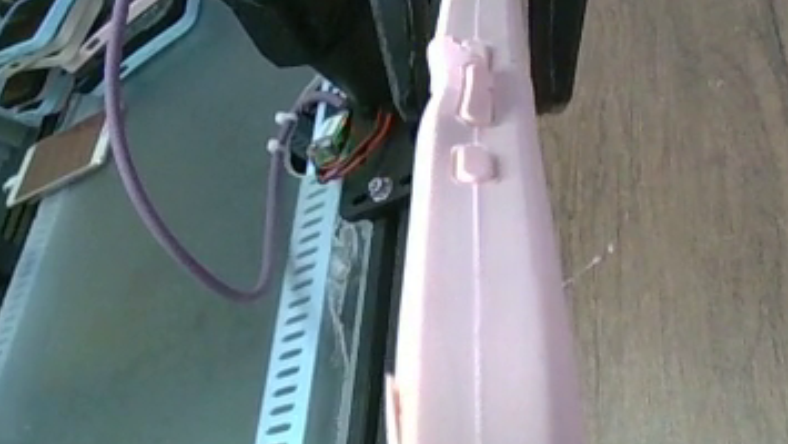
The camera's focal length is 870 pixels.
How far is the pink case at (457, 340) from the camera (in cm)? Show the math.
Real span ≈ 1.4 cm
Endpoints: (397, 343), (570, 337)
Span in the image = √((570 − 397)² + (343 − 337)²) = 173 px
Depth = focal length × real span / span in the image = 870 × 1.4 / 173 = 7.0 cm
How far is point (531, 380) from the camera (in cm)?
6.9
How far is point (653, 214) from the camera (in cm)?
39.0
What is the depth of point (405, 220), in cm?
48.9
